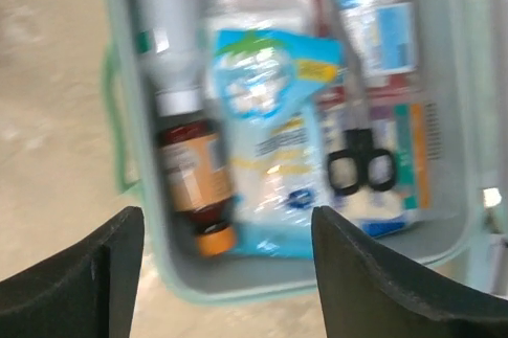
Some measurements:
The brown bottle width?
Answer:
4.2 cm
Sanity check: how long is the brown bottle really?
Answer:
9.9 cm
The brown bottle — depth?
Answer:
32.4 cm
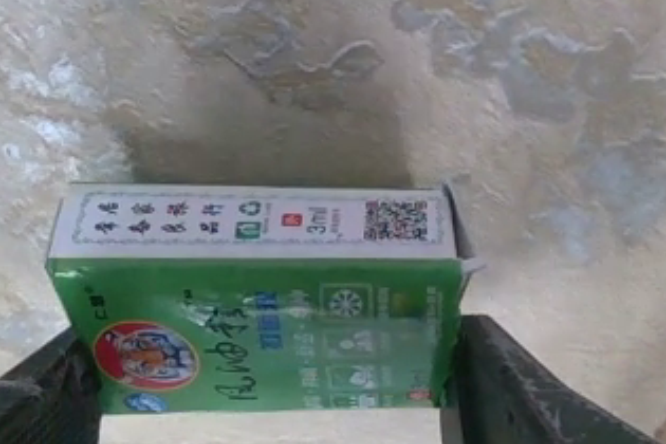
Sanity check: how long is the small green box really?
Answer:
5.3 cm
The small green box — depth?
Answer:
12.3 cm
